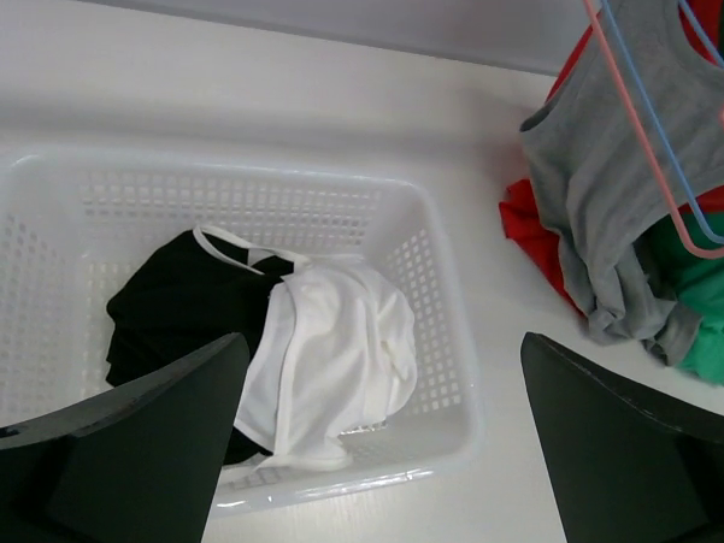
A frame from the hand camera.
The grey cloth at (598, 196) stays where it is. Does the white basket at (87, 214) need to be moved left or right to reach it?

Right

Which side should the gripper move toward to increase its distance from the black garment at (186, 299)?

Right

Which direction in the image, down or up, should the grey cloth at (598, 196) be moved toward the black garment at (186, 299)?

Down

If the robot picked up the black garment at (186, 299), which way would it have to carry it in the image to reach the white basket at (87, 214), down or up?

Up

